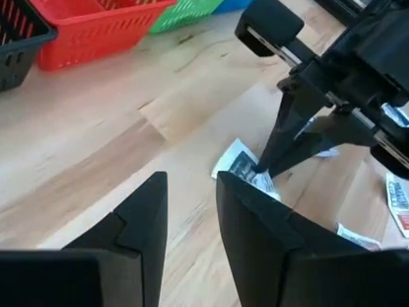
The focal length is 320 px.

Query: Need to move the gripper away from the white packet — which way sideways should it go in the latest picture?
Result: Left.
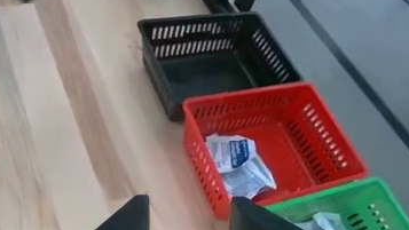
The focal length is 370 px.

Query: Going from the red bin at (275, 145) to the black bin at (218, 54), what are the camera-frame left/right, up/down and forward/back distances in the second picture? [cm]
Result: Left 5.3 centimetres, up 11.4 centimetres, forward 5.5 centimetres.
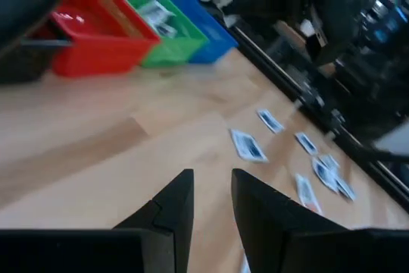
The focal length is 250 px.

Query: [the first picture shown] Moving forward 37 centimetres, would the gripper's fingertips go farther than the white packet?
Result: Yes.
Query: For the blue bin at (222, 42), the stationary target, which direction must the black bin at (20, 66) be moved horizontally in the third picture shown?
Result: Right.
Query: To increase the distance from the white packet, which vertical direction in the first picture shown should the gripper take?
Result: Up.
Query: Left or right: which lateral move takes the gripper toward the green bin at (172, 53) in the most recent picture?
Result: Left.
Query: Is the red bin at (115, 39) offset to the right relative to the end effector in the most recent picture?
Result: No.
